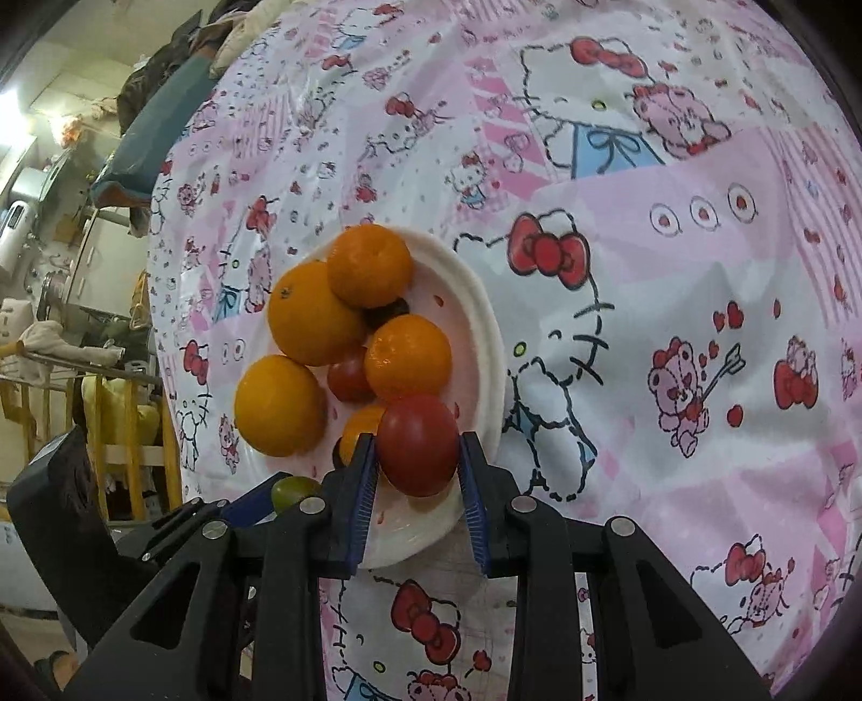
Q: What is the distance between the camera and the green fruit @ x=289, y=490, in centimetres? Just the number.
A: 16.3
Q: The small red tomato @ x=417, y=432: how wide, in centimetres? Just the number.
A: 2.9
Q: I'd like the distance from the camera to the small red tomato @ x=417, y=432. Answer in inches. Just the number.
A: 4.4
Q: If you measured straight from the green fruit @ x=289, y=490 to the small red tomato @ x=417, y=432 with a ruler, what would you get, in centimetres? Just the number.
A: 9.9
